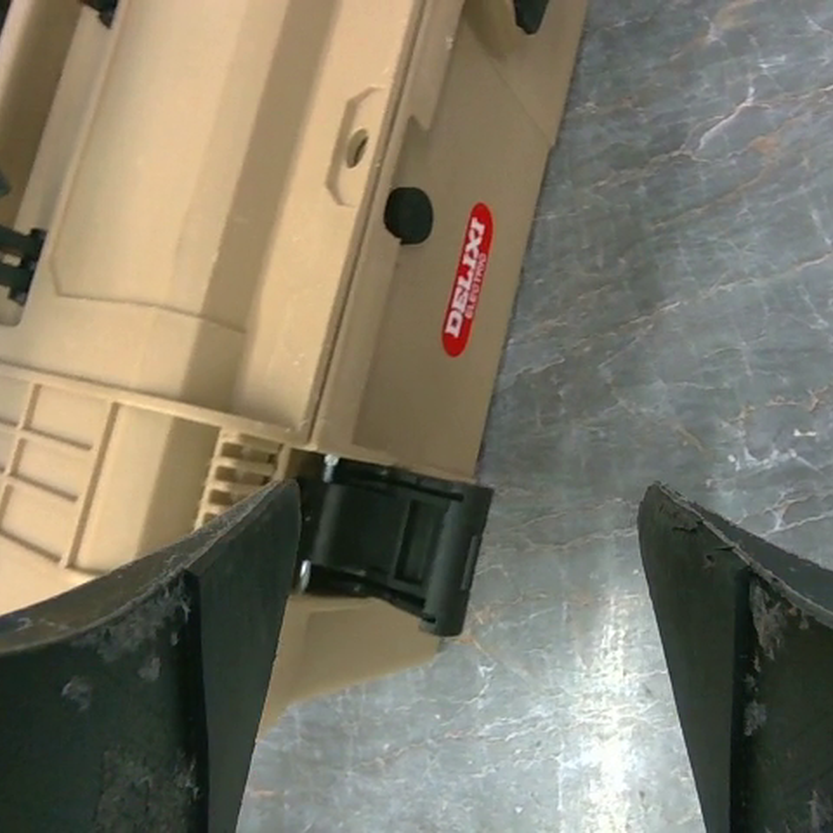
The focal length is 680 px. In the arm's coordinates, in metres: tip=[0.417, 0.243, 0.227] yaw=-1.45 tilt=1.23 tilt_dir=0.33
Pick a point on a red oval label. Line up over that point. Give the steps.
Red oval label: at (481, 224)
Going straight down, the gripper lands at: (683, 563)
Gap right in the picture ≈ -0.064 m
Gap up in the picture ≈ 0.160 m
Picture right, in the arm's axes = (cos(yaw), sin(yaw)) = (cos(-1.45), sin(-1.45)) = (0.121, -0.993)
Picture up, in the arm's axes = (-sin(yaw), cos(yaw)) = (0.993, 0.121)
Move = gap right × picture right + gap up × picture up = -0.064 × (0.121, -0.993) + 0.160 × (0.993, 0.121) = (0.151, 0.083) m
Goal = tip + move = (0.417, 0.243) + (0.151, 0.083) = (0.568, 0.326) m
Distance to move = √(0.151² + 0.083²) = 0.172 m
Lined up already (within 0.02 m)? 0.172 ≥ 0.02, so no
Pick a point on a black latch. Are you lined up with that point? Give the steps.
Black latch: at (393, 537)
Going straight down, the gripper lands at: (683, 563)
Gap right in the picture ≈ -0.052 m
Gap up in the picture ≈ -0.001 m
Picture right, in the arm's axes = (cos(yaw), sin(yaw)) = (cos(-1.45), sin(-1.45)) = (0.121, -0.993)
Picture up, in the arm's axes = (-sin(yaw), cos(yaw)) = (0.993, 0.121)
Move = gap right × picture right + gap up × picture up = -0.052 × (0.121, -0.993) + (-0.001) × (0.993, 0.121) = (-0.007, 0.052) m
Goal = tip + move = (0.417, 0.243) + (-0.007, 0.052) = (0.410, 0.295) m
Distance to move = √((-0.007)² + 0.052²) = 0.052 m
Lined up (within 0.02 m)? 0.052 ≥ 0.02, so no
